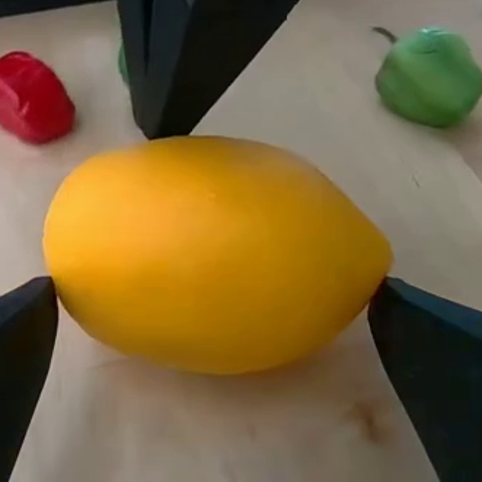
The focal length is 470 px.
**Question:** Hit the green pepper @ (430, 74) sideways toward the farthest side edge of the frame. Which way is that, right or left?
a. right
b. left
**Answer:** b. left

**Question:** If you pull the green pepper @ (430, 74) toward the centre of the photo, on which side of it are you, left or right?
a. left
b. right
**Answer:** a. left

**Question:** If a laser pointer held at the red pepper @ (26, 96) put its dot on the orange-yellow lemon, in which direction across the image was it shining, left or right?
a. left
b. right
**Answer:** b. right

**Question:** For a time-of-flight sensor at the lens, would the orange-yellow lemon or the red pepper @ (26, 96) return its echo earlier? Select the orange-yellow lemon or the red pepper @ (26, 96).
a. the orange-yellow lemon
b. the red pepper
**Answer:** a. the orange-yellow lemon

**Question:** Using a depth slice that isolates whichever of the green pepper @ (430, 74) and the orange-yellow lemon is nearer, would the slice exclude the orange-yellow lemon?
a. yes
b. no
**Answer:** b. no

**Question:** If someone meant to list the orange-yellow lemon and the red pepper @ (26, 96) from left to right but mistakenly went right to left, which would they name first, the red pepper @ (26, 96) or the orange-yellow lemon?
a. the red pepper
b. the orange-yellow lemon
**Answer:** b. the orange-yellow lemon

